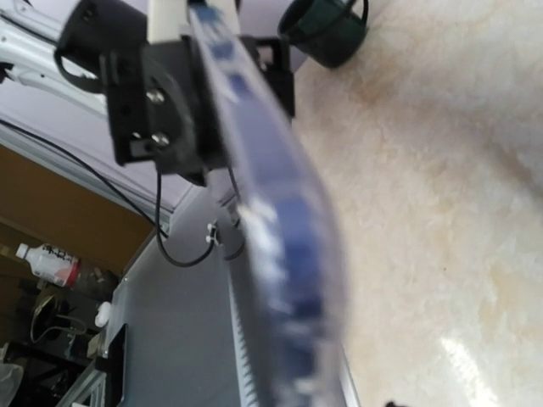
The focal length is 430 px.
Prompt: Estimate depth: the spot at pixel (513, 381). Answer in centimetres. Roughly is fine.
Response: 21 cm

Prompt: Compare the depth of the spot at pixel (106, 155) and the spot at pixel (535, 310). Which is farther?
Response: the spot at pixel (106, 155)

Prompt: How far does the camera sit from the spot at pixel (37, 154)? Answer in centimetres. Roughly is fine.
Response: 71 cm

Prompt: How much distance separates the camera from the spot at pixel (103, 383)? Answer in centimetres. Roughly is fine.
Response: 71 cm

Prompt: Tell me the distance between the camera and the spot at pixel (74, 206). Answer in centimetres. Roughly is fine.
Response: 149 cm

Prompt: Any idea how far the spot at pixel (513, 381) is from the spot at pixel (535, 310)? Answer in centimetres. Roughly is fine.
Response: 4 cm

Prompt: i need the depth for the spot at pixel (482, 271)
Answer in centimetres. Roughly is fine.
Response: 26 cm

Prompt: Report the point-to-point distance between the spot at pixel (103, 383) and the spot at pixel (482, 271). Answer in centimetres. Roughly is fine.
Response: 68 cm

